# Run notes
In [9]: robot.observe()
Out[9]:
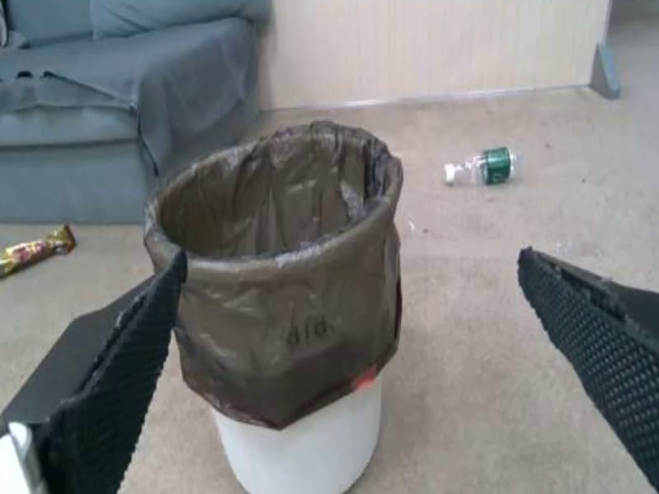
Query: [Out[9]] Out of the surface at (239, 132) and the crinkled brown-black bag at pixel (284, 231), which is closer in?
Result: the crinkled brown-black bag at pixel (284, 231)
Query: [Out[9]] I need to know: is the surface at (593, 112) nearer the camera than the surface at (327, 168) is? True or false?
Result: false
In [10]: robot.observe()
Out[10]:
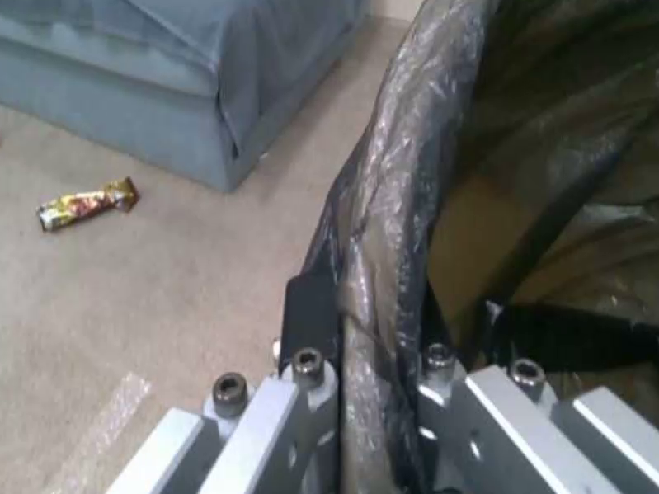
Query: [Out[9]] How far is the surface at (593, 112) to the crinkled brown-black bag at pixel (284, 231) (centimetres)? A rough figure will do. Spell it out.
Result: one hundred nineteen centimetres
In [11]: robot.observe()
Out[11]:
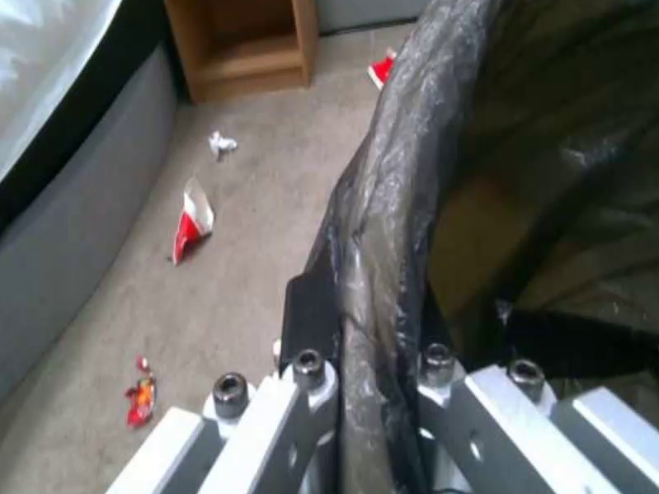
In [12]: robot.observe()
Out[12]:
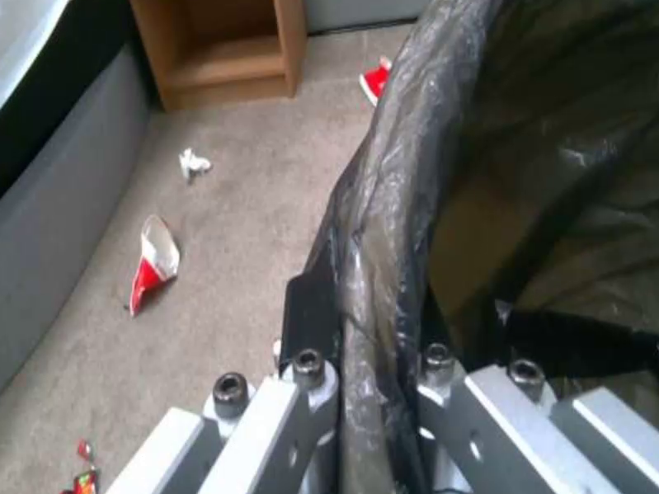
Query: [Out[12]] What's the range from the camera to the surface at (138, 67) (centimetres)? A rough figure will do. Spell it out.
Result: one hundred six centimetres
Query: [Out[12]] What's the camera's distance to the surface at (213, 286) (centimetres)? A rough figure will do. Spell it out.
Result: seventy-six centimetres
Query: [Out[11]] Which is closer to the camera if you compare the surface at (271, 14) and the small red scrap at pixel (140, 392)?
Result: the small red scrap at pixel (140, 392)
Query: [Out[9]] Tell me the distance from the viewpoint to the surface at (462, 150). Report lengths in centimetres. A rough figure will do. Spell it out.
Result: one hundred fifteen centimetres
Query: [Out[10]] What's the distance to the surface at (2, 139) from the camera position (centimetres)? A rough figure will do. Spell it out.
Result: one hundred two centimetres
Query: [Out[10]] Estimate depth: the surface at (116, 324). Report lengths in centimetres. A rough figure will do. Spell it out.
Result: sixty-six centimetres
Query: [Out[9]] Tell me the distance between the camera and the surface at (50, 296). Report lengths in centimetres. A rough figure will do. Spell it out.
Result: eighty-two centimetres
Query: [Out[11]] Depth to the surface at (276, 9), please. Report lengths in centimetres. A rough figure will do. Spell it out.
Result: one hundred forty-two centimetres
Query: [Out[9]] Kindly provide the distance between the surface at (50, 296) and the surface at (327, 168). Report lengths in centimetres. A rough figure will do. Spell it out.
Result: sixty-eight centimetres
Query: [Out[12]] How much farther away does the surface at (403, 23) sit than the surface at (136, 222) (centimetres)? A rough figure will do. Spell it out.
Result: forty-one centimetres
